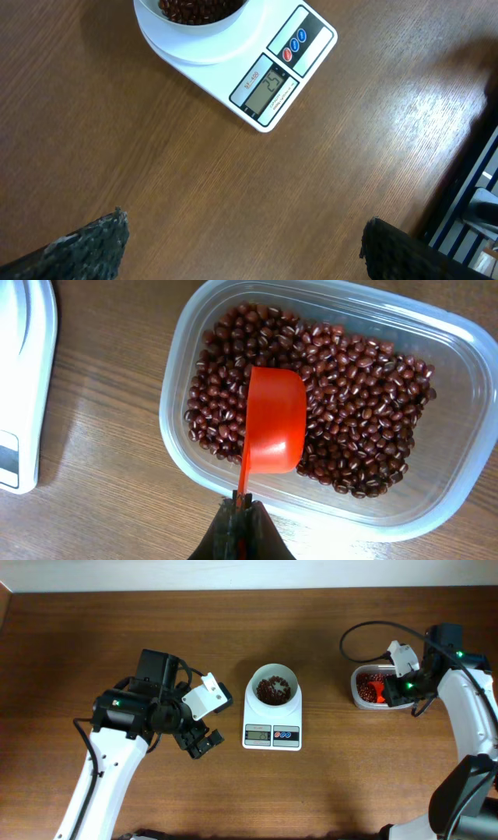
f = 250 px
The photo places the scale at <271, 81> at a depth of 29 centimeters.
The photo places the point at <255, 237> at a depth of 30 centimeters.
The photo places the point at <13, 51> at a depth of 30 centimeters.
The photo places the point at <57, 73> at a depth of 30 centimeters.
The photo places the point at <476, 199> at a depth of 30 centimeters.
